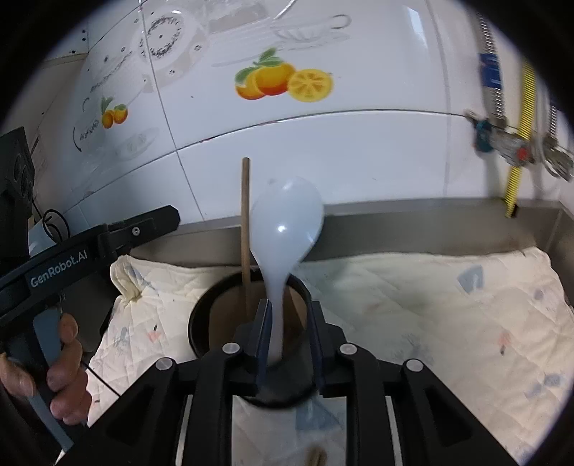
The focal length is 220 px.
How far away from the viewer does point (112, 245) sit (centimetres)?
9 centimetres
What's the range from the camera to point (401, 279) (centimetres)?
25 centimetres
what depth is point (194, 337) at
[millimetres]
155 millimetres
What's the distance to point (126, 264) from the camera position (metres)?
0.33 metres
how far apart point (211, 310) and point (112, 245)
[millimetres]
116 millimetres
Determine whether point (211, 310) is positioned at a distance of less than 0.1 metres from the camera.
no
